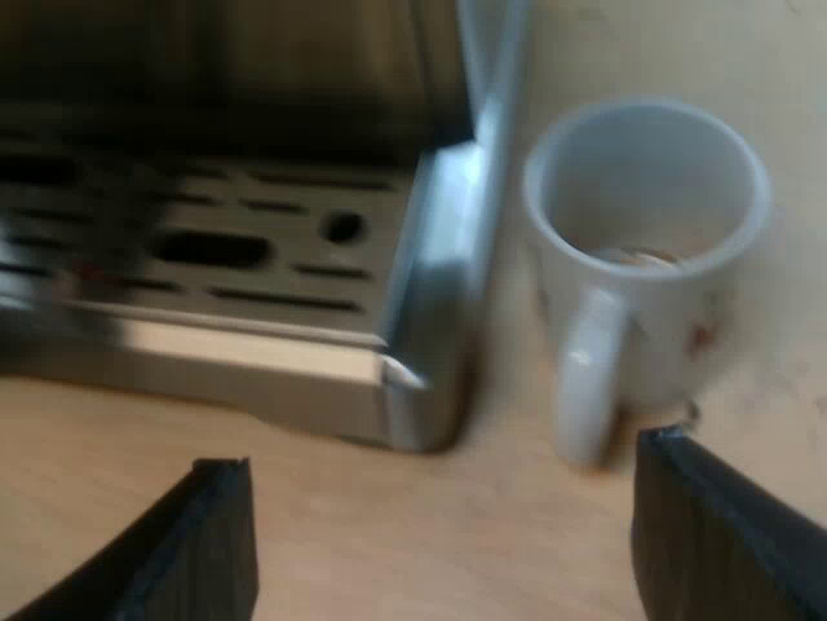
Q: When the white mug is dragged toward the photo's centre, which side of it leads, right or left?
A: left
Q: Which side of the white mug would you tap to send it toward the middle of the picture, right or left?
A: right
